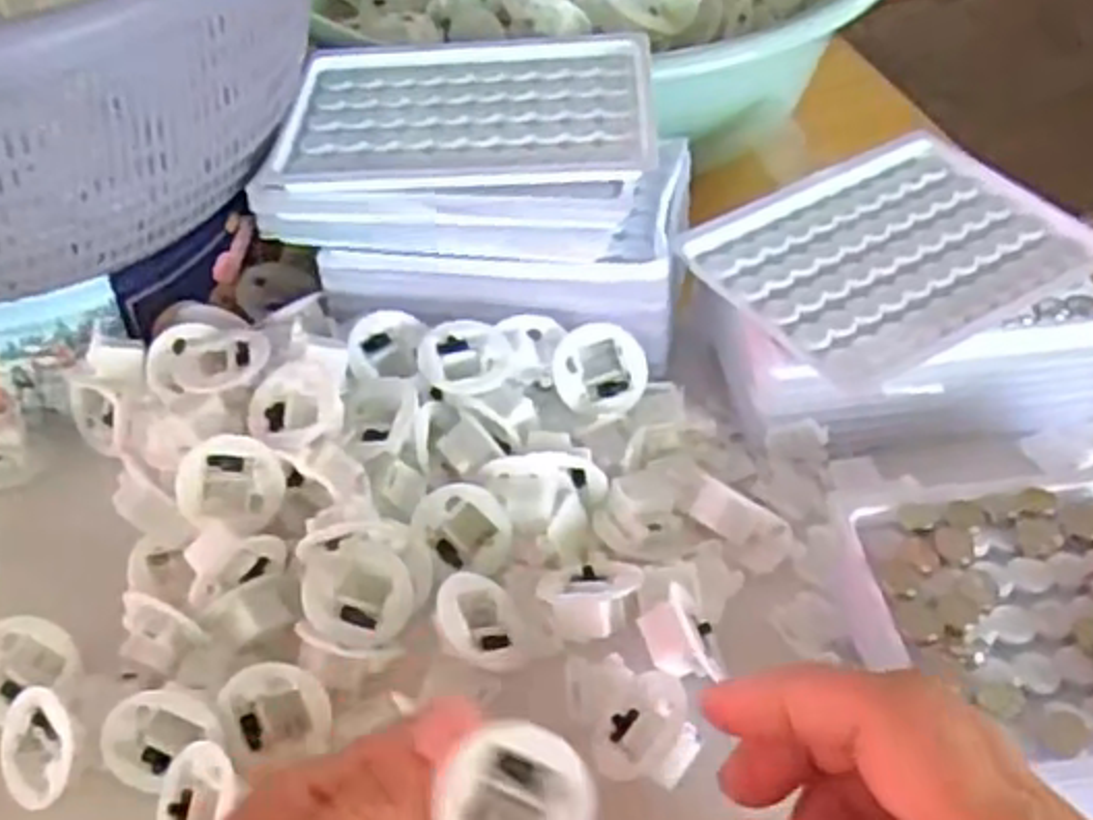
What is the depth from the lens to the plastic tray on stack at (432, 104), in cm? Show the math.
Edges: (273, 147), (655, 127)
Physical span parallel to the image plane ≈ 13.8 cm
Span in the image = √((655 − 273)² + (147 − 127)²) = 383 px
Focal length ≈ 1200 px
Depth = focal length × physical span ÷ span in the image = 1200 × 13.8 ÷ 383 = 43.2 cm
